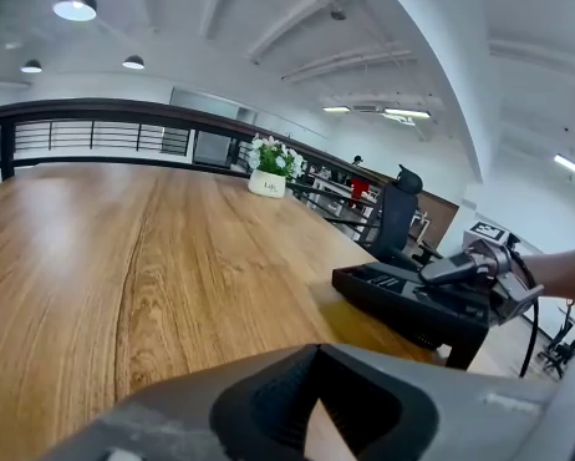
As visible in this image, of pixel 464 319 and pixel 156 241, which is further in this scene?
pixel 156 241

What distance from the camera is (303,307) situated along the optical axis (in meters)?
0.217

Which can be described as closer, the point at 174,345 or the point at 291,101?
the point at 174,345

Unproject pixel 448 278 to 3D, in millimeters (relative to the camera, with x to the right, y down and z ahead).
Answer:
(204, 58, 184)

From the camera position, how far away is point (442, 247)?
12.460 feet

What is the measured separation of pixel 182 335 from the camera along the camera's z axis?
0.466 ft

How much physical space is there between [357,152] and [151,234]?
578.9cm

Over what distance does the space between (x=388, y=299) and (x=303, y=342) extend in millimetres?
112

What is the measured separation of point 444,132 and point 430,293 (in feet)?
17.959

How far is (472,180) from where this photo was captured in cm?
328.0

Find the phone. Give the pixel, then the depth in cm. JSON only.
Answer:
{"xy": [407, 298], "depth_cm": 17.6}

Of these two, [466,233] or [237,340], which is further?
[466,233]

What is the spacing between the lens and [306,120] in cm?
533.3

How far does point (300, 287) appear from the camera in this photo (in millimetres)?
252

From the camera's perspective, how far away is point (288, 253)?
1.079 feet

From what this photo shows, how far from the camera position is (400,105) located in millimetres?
3528

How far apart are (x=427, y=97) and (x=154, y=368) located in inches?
186.45

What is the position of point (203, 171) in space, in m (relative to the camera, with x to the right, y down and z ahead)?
(-0.359, -0.254, 0.772)
